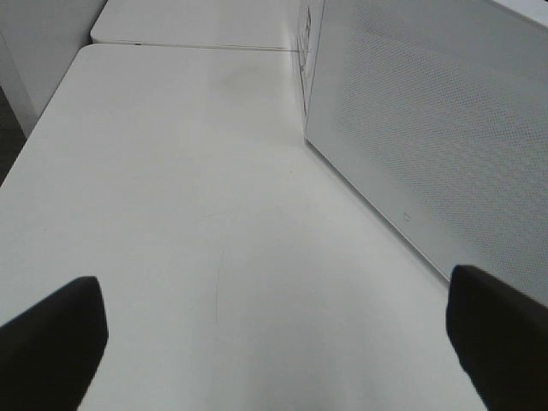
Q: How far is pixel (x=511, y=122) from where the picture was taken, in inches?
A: That's 11.6 in.
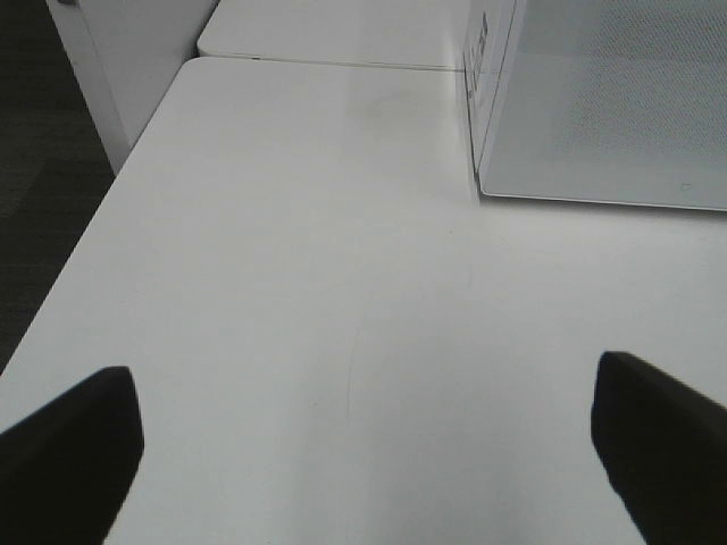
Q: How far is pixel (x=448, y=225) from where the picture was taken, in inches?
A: That's 20.2 in.
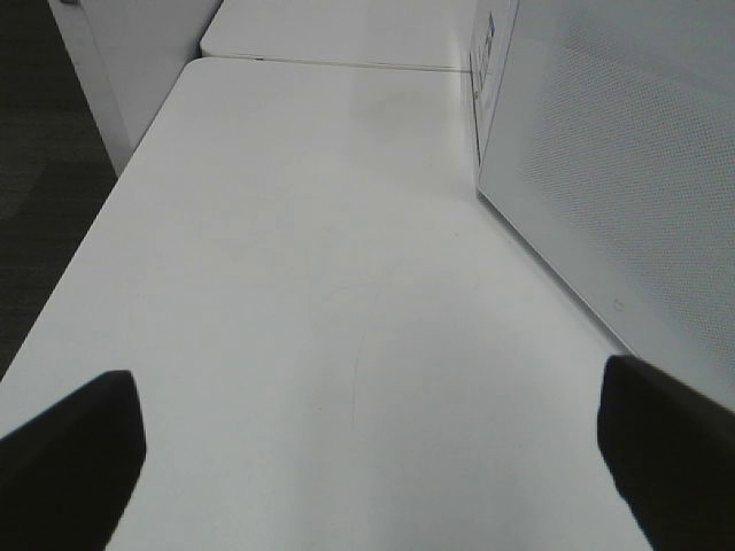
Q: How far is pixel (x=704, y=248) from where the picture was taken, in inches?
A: That's 12.9 in.
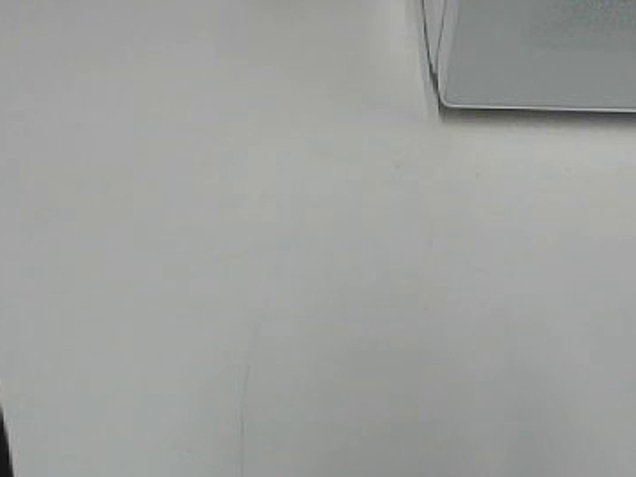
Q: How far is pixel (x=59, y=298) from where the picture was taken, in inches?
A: That's 17.2 in.
